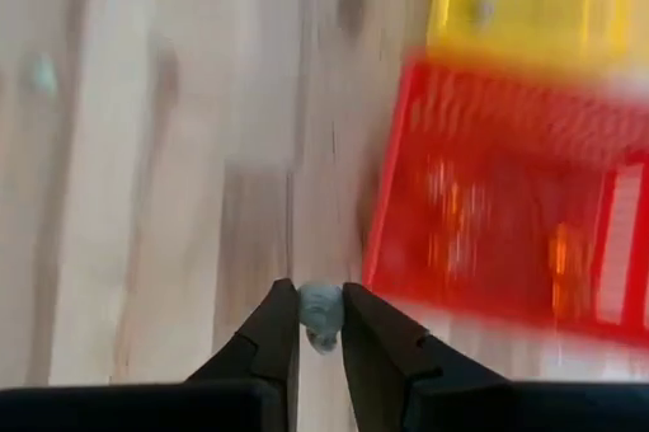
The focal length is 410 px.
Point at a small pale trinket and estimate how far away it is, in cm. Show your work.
Position in the image: (320, 311)
Opposite edges: (320, 282), (323, 353)
Span in the image = √((323 - 320)² + (353 - 282)²) = 71 px
Real span ≈ 1.8 cm
Distance = focal length × real span / span in the image = 410 × 1.8 / 71 = 10.4 cm
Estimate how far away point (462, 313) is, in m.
0.211
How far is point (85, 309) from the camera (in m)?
0.227
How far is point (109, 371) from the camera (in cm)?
22.5
